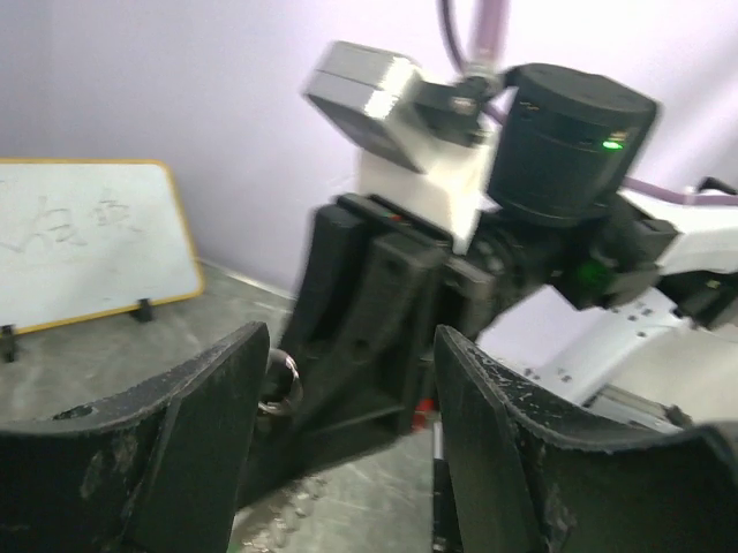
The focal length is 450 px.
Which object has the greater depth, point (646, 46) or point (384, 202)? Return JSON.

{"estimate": "point (646, 46)"}

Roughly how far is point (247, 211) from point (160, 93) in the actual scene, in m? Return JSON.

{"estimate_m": 0.211}

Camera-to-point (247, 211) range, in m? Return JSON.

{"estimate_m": 0.746}

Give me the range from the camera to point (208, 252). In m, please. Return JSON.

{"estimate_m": 0.798}

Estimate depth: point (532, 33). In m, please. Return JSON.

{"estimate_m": 0.521}

